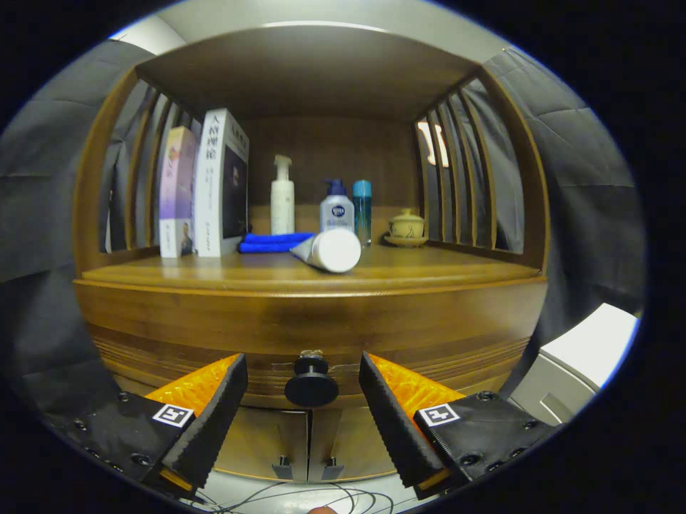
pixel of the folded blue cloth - (272, 240)
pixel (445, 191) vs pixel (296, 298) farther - Pixel (445, 191).
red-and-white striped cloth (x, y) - No red-and-white striped cloth in this image.
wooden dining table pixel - Not in this picture.
